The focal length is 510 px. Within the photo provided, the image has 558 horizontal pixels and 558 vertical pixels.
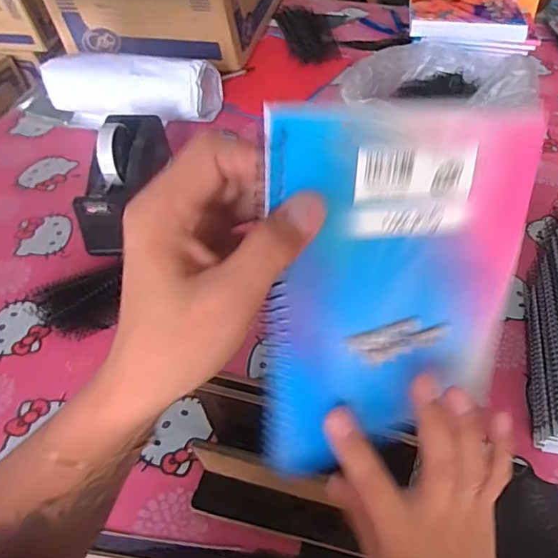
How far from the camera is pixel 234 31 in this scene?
1000mm

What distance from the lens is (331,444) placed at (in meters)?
0.275

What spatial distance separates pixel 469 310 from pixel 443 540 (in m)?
0.135

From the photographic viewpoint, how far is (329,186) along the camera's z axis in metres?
0.226

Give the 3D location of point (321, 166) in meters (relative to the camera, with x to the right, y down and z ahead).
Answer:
(0.021, -0.049, 0.220)

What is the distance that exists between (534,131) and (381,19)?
107.6 centimetres

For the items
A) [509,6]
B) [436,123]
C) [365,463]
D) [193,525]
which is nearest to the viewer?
[436,123]

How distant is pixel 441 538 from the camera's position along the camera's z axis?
0.923ft

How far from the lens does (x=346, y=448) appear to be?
0.894 feet

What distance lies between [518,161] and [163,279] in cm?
18.2

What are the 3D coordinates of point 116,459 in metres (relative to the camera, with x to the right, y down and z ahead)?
(-0.083, 0.099, 0.300)

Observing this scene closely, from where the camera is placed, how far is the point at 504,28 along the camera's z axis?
82.2cm

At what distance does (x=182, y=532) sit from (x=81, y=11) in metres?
0.943

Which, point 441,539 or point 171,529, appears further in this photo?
point 171,529

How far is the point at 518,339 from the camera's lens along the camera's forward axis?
0.577 meters

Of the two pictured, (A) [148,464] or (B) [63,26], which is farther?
(B) [63,26]

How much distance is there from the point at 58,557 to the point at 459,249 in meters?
0.308

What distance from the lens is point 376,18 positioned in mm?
1175

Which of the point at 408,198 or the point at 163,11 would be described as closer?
the point at 408,198

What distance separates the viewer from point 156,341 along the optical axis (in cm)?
22.3

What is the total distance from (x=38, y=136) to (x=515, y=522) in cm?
94.2

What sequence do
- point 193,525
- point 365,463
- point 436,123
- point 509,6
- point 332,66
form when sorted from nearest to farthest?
point 436,123 < point 365,463 < point 193,525 < point 509,6 < point 332,66

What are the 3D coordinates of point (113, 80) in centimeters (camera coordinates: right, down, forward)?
(-26.1, -33.5, 92.9)
